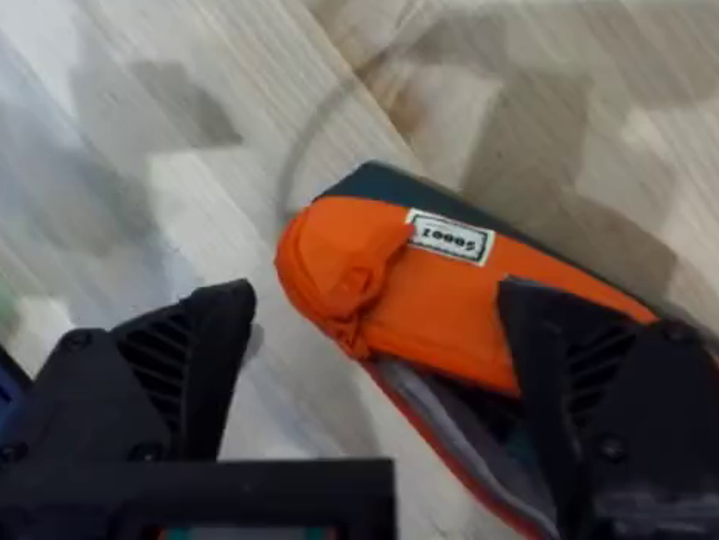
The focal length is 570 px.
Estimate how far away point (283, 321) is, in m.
0.31
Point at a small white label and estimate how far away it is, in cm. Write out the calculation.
Position in the image: (445, 236)
Edges: (413, 227), (490, 249)
Apparent size = √((490 - 413)² + (249 - 227)²) = 80 px
Actual size ≈ 3.3 cm
Distance from the camera = focal length × actual size / apparent size = 570 × 3.3 / 80 = 23.5 cm
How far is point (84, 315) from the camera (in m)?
0.34
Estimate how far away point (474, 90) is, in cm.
25.3
